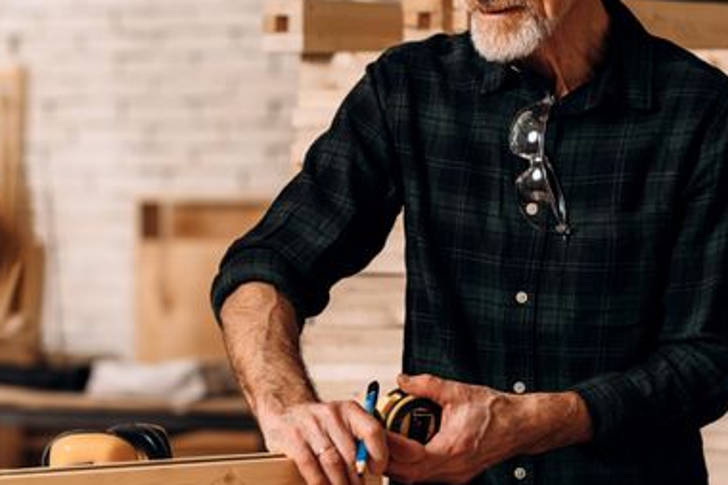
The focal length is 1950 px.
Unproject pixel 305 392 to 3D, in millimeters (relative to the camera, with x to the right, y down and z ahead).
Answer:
(-75, 191, 2486)

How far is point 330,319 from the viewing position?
152 inches

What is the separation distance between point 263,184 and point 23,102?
47.8 inches

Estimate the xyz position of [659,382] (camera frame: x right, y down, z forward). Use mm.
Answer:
(391, 185, 2577)

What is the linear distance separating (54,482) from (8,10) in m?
6.96

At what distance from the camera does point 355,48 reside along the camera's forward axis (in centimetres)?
406

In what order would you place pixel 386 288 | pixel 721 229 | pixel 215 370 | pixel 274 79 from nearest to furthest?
1. pixel 721 229
2. pixel 386 288
3. pixel 215 370
4. pixel 274 79

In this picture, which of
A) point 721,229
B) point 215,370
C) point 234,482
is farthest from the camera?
point 215,370

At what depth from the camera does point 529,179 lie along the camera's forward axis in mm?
2780

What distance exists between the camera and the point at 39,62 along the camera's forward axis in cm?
880

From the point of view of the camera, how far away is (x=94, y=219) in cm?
873

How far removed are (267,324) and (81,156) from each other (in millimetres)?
6233

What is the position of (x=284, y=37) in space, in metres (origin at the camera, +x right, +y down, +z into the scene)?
(-0.16, -0.42, 3.98)

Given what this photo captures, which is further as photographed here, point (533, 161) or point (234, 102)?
point (234, 102)

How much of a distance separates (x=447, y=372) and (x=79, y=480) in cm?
76

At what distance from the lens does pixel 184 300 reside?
26.4ft

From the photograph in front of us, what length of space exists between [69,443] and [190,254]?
5729 millimetres

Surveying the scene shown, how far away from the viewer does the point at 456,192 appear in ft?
9.26

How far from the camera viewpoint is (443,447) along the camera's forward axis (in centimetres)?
236

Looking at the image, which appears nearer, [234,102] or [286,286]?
[286,286]

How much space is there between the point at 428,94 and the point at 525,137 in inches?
6.7

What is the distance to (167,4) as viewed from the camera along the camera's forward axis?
8.57 metres

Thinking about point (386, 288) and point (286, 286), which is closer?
point (286, 286)
